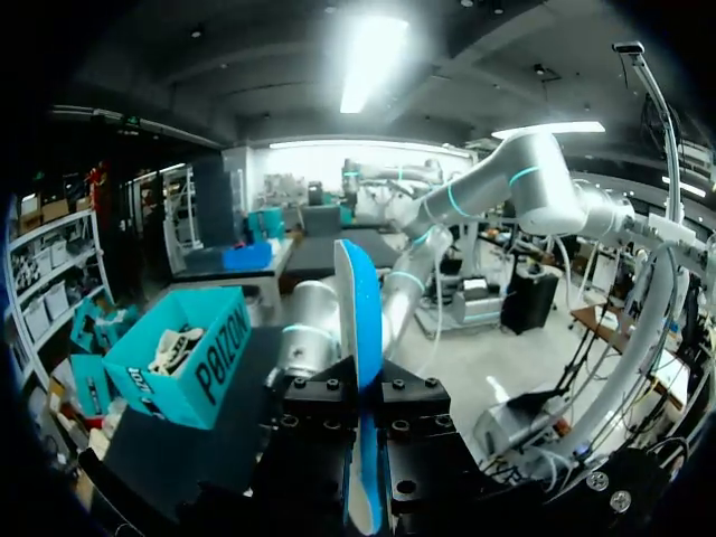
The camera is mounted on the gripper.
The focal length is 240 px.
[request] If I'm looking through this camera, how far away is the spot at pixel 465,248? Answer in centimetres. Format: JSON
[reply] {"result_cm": 206}
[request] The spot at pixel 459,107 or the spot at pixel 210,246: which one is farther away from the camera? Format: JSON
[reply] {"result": "spot at pixel 459,107"}
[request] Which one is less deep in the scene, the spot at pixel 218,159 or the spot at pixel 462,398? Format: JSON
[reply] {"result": "spot at pixel 462,398"}
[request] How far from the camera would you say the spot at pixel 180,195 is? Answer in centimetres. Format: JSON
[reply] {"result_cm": 352}
